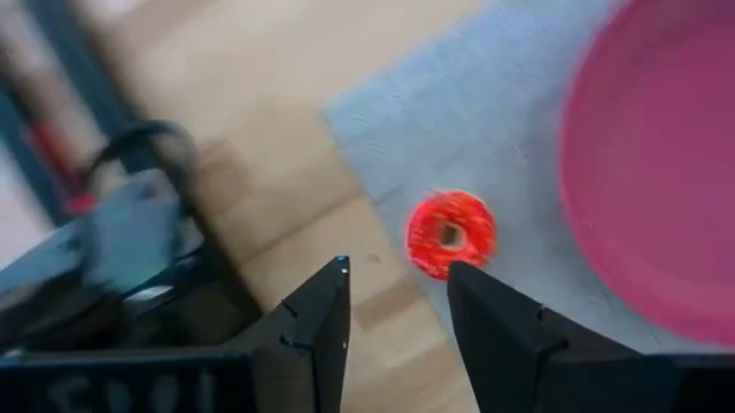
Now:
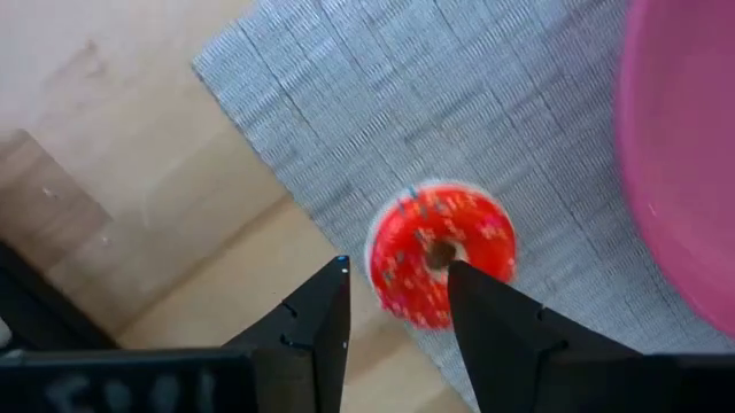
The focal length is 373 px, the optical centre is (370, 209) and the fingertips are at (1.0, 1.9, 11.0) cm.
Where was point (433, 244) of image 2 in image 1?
[444, 225]
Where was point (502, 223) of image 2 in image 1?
[489, 217]
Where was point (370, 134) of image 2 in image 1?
[416, 159]
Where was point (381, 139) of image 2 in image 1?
[422, 162]
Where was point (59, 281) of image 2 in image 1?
[219, 225]
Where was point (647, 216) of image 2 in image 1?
[583, 228]
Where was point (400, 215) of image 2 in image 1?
[427, 205]
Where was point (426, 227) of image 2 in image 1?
[442, 214]
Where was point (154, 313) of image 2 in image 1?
[270, 251]
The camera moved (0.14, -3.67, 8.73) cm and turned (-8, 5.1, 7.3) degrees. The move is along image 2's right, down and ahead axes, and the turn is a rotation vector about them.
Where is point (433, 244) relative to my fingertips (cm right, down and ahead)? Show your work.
In image 1: (444, 225)
Lens distortion: small
With the camera's turn undone = (444, 225) rotated by (8, -5.1, -7.3) degrees = (408, 166)
Shift in y = 166 − 244 = -78 px
Pixels from centre = 166 − 209 = -43 px
Depth = (focal length × move down − pixels from centre × move ahead) / shift = (373 × (-3.67) − (-43) × 8.73) / (-78) = (-1368.91 − (-375.39)) / (-78) = -993.52 / (-78) = 12.7 cm
Right of the camera = (x − centre x) × depth / focal length = (433 − 370) × 12.7 / 373 = 2.1 cm
Down from the camera = (y − centre y) × depth / focal length = (244 − 209) × 12.7 / 373 = 1.2 cm
Offset = (right, down, depth) − fingertips = (2.1, 1.2, 12.7) − (1.0, 1.9, 11.0) = (1.1, -0.7, 1.7) cm
Between the fingers? no
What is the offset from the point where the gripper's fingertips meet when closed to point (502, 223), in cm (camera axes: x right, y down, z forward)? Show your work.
In image 1: (489, 217)
Lens distortion: small
With the camera's turn undone = (489, 217) rotated by (8, -5.1, -7.3) degrees = (451, 152)
Shift in y = 152 − 223 = -71 px
Pixels from centre = 152 − 209 = -57 px
Depth = (focal length × move down − pixels from centre × move ahead) / shift = (373 × (-3.67) − (-57) × 8.73) / (-71) = (-1368.91 − (-497.61)) / (-71) = -871.3 / (-71) = 12.3 cm
Right of the camera = (x − centre x) × depth / focal length = (502 − 370) × 12.3 / 373 = 4.4 cm
Down from the camera = (y − centre y) × depth / focal length = (223 − 209) × 12.3 / 373 = 0.5 cm
Offset = (right, down, depth) − fingertips = (4.4, 0.5, 12.3) − (1.0, 1.9, 11.0) = (3.4, -1.4, 1.3) cm
Between the fingers? no
